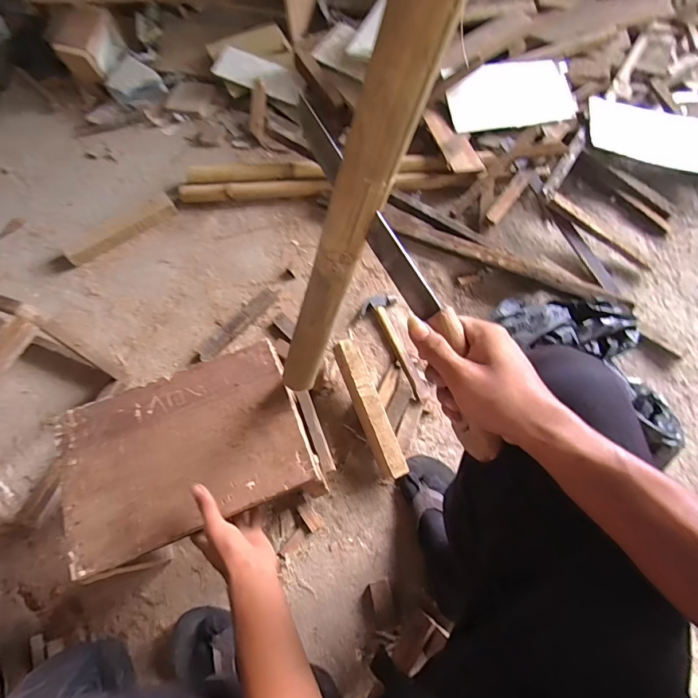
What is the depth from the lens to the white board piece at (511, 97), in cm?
112.7
